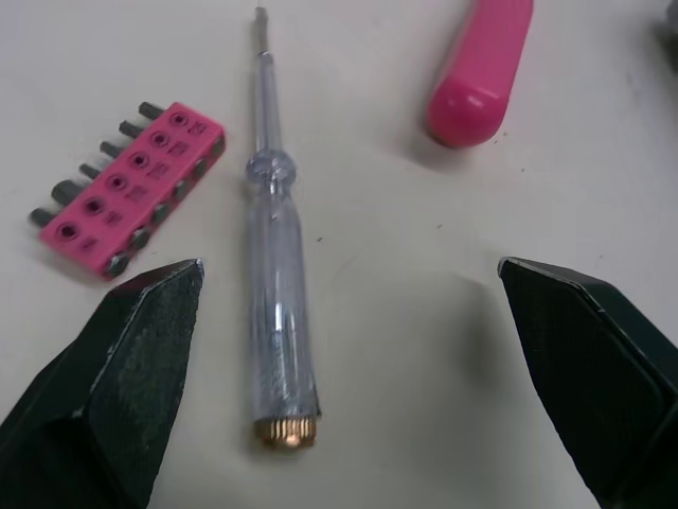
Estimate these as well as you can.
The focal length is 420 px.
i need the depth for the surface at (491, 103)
11.3 cm.
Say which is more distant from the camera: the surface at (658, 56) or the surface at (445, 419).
The surface at (658, 56).
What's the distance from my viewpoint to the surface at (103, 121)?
11.6 cm.
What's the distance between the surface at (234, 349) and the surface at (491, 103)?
9.3 cm.
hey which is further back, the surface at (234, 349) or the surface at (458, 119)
The surface at (458, 119).
